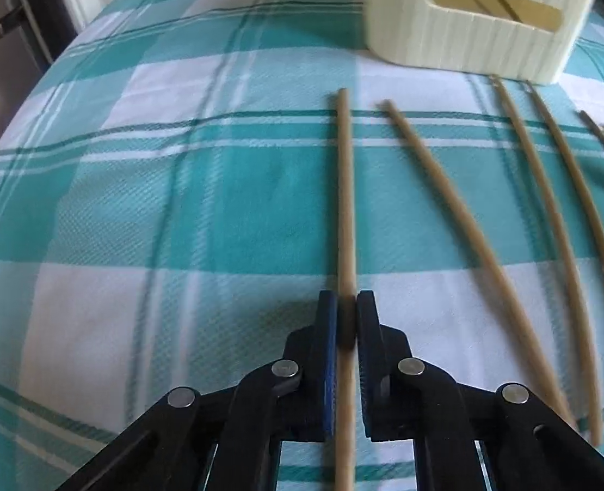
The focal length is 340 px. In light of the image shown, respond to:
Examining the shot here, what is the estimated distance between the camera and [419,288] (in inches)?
5.07

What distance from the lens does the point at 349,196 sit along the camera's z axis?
150 millimetres

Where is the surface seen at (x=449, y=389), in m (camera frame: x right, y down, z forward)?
(0.033, 0.035, 0.069)

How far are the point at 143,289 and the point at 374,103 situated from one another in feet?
0.517

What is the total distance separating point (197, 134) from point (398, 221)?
121 millimetres

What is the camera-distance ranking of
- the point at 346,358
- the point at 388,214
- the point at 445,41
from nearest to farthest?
1. the point at 346,358
2. the point at 388,214
3. the point at 445,41

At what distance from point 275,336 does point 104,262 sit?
93 mm

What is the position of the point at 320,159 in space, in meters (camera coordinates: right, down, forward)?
(0.009, -0.042, 0.163)

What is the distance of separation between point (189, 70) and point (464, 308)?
0.233 m

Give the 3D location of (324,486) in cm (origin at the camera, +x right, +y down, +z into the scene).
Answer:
(0.5, 8.6, 9.7)

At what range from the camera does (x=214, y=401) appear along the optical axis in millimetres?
77

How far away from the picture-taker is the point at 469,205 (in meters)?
0.143

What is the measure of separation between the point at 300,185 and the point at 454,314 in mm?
90

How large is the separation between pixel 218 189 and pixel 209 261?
0.038 m

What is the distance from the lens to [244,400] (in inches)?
2.80

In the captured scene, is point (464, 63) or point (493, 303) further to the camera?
point (464, 63)

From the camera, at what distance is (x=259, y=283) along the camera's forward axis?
13.6 cm

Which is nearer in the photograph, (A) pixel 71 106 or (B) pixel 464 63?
(B) pixel 464 63

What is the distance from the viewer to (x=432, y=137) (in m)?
0.165

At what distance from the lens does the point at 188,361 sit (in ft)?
0.403

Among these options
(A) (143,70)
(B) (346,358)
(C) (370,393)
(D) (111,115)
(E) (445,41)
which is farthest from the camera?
(A) (143,70)

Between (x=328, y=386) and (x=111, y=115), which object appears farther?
(x=111, y=115)

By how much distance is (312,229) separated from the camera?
0.145m
